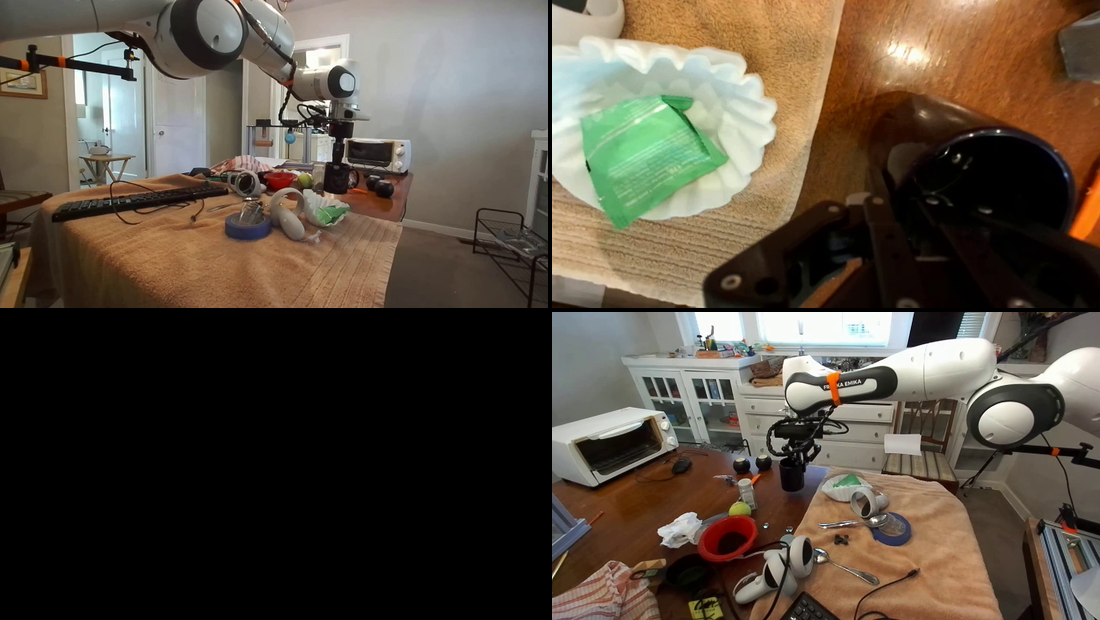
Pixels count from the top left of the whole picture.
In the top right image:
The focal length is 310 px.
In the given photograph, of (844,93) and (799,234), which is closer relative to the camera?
(799,234)

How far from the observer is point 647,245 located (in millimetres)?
284

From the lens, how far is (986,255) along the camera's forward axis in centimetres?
8.8

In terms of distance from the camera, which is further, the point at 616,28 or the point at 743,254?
the point at 616,28

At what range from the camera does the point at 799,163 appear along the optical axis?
262 mm

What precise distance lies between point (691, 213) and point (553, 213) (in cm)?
14.5

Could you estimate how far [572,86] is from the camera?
204 millimetres

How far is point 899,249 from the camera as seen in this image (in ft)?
0.297

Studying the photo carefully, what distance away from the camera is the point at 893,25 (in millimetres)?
241

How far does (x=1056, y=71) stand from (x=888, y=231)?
9.63 inches

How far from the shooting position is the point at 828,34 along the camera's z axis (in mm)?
237

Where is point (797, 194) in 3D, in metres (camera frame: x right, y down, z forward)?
(-0.027, 0.035, 0.277)

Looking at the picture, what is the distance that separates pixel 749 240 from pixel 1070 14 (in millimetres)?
321

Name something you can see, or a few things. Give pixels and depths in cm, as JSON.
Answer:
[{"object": "green packet", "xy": [650, 149], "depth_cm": 22.2}]

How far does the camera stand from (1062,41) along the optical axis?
244mm

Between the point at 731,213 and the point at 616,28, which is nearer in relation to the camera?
the point at 616,28

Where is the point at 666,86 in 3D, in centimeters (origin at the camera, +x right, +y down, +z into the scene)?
(-11.8, -5.0, 22.9)

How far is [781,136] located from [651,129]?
0.298ft
